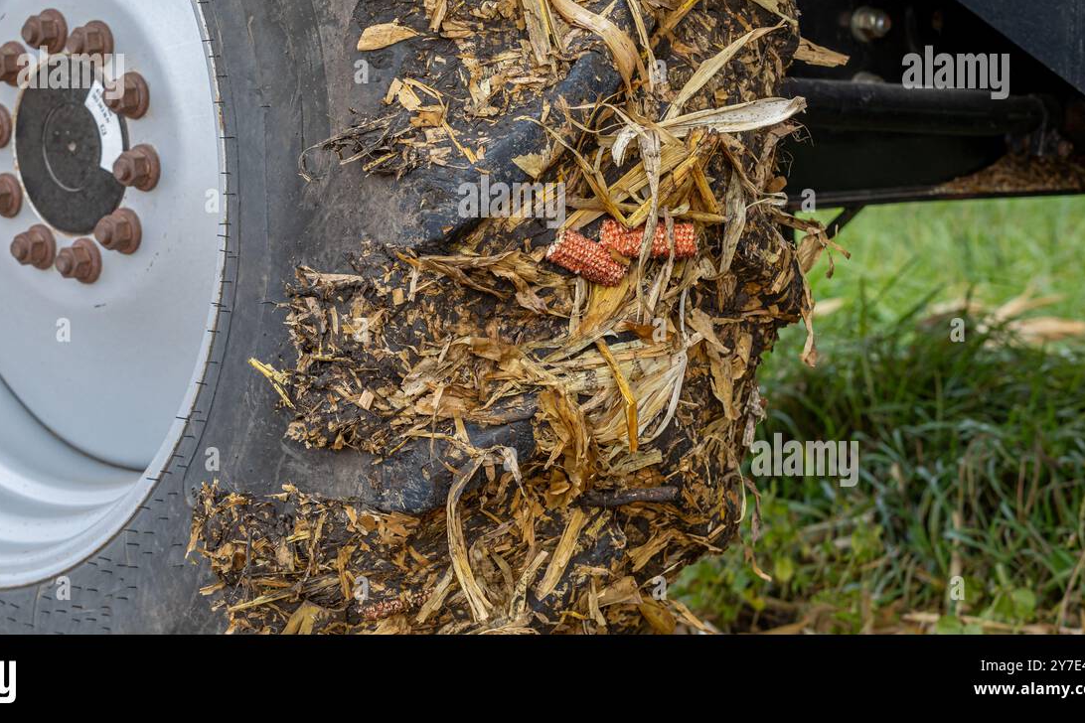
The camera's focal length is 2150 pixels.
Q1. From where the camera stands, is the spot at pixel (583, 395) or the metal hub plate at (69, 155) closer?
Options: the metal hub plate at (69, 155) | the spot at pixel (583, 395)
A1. the spot at pixel (583, 395)

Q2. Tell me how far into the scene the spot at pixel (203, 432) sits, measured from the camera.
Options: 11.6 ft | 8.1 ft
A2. 8.1 ft

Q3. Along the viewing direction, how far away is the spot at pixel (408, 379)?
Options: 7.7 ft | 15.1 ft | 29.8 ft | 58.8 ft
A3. 7.7 ft

